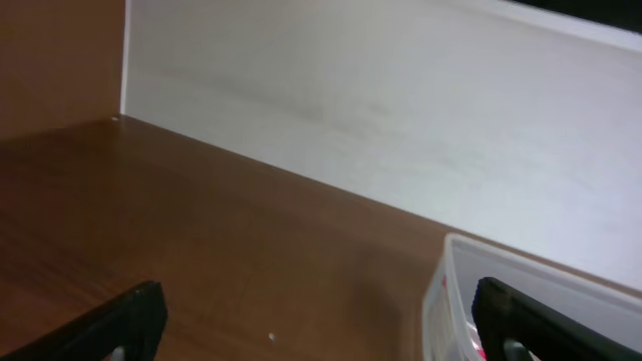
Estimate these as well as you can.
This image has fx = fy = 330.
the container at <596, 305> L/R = right
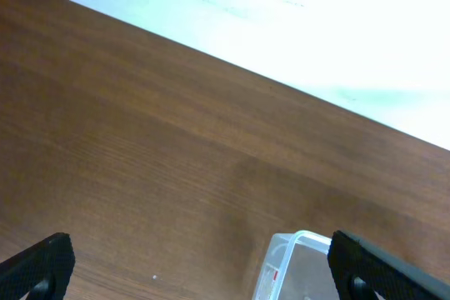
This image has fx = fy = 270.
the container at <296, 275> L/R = right
